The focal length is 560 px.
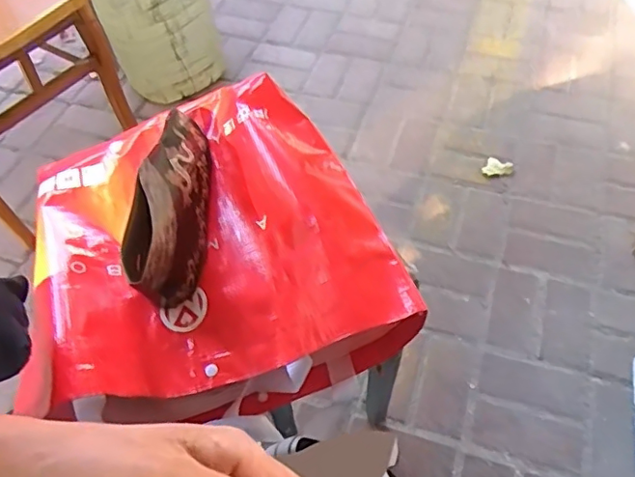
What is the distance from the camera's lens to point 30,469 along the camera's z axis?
0.213 meters

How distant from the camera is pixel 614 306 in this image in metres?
1.058

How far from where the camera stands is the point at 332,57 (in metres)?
1.490

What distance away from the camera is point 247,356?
528 millimetres

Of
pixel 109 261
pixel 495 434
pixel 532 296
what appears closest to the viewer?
pixel 109 261

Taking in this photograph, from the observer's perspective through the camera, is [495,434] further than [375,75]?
No

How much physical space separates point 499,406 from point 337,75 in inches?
35.34

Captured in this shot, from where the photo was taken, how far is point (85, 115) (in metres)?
1.403

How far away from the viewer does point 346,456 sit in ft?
1.426

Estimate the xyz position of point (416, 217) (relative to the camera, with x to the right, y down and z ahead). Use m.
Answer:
(0.214, -0.045, 1.202)

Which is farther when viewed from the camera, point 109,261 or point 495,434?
point 495,434

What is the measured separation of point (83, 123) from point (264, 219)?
102.4 centimetres

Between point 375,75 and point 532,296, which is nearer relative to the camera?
point 532,296

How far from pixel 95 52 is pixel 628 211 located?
1.152 meters

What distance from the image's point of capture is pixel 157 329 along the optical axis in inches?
21.34

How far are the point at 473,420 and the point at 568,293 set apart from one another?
32.6 cm

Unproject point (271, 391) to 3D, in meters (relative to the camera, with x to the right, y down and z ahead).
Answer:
(-0.045, 0.151, 0.549)

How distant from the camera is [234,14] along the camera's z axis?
5.074 feet

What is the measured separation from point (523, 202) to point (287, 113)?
0.761 meters

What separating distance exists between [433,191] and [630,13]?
32.64 inches

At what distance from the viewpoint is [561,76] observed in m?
1.384

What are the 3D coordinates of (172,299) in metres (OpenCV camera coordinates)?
(-0.141, 0.060, 0.540)

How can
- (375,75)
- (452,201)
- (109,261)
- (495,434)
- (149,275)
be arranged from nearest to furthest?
(149,275) → (109,261) → (495,434) → (452,201) → (375,75)
